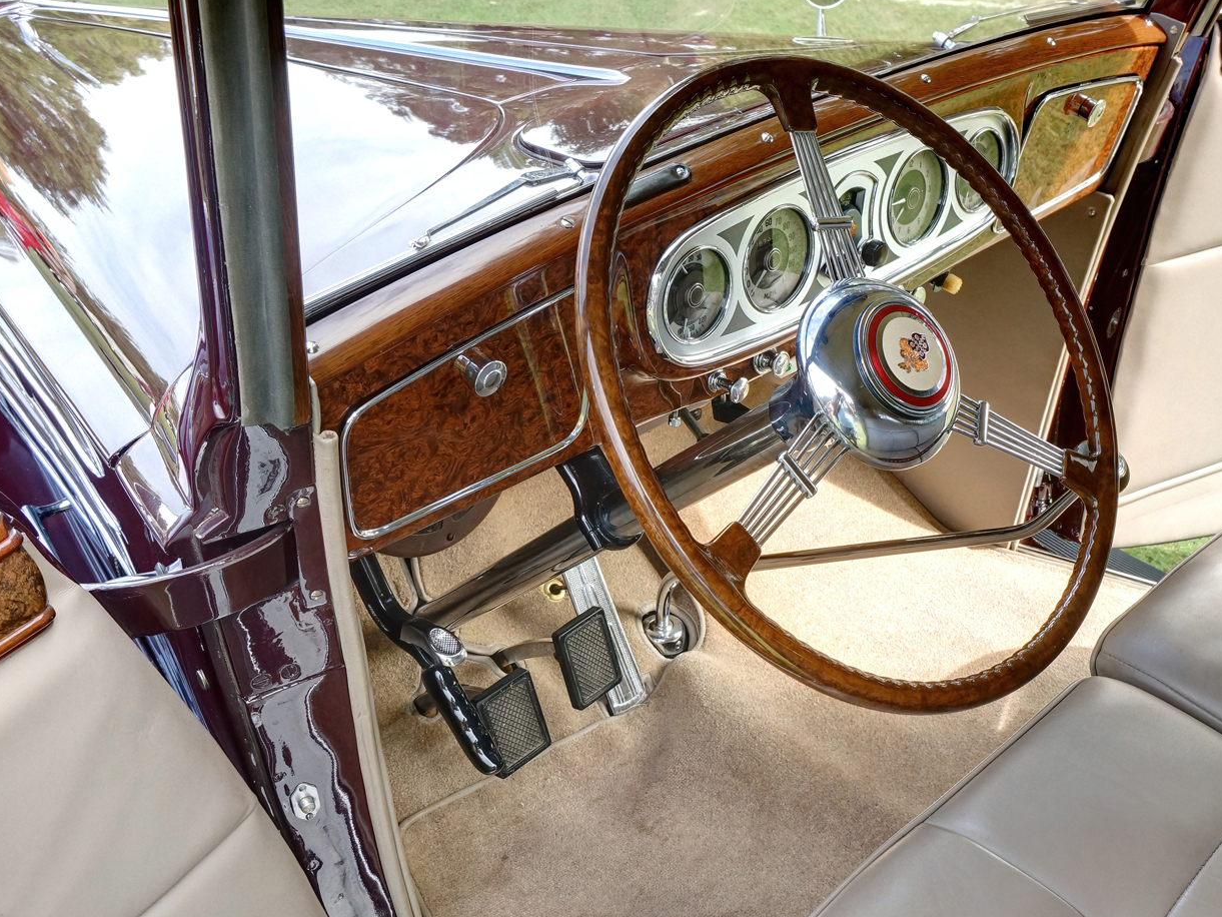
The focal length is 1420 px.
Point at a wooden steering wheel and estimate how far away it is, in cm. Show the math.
Position in the image: (850, 382)
Edge pixels: (713, 68), (987, 702)
Apparent span = sqrt((987 - 713)**2 + (702 - 68)**2) = 691 px
True span ~ 49.6 cm
Depth = focal length * true span / apparent span = 1420 * 49.6 / 691 = 101.9 cm
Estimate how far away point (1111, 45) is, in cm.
145.4
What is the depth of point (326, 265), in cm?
100.8
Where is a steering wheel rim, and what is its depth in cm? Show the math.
Position in the image: (645, 479)
Edge pixels: (690, 80), (987, 702)
Apparent span = sqrt((987 - 690)**2 + (702 - 80)**2) = 689 px
True span ~ 47.5 cm
Depth = focal length * true span / apparent span = 1420 * 47.5 / 689 = 97.9 cm
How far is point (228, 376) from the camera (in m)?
0.796
